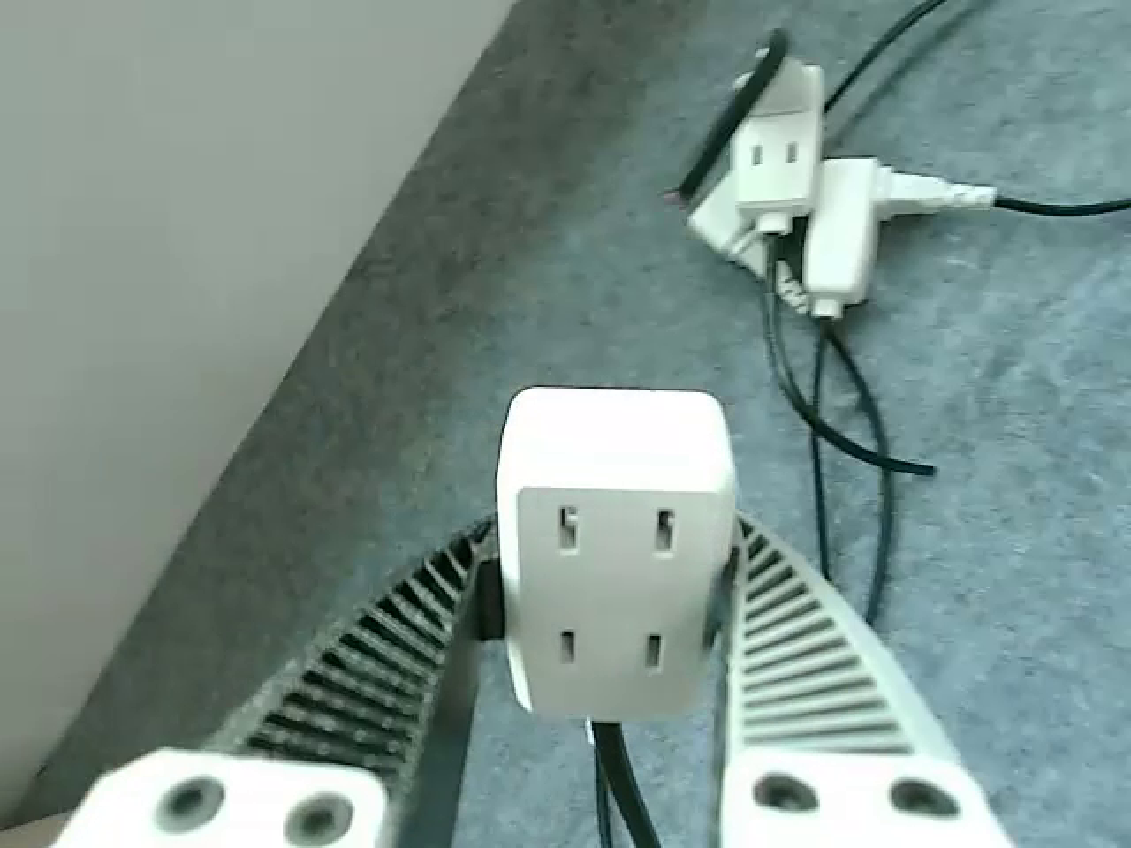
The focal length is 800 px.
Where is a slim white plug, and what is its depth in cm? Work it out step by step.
Pixel: (614, 484)
Edge pixels: (500, 554), (728, 554)
Size in the image = 728 - 500 = 228 px
True size ≈ 3.2 cm
Distance = focal length * true size / size in the image = 800 * 3.2 / 228 = 11.2 cm
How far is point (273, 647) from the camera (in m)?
0.445
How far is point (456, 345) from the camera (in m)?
0.401
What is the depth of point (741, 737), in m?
0.082
